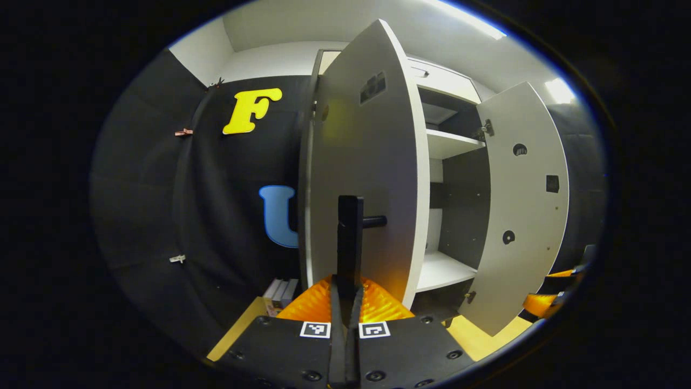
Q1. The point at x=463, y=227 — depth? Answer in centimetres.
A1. About 50.5 centimetres from the camera.

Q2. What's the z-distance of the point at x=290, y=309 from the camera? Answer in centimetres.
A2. It's 7.9 centimetres away.

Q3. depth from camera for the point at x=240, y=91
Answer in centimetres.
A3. It's 64.8 centimetres away.

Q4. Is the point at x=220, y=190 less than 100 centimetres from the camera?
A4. yes

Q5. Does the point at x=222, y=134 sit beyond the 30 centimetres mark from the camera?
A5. yes

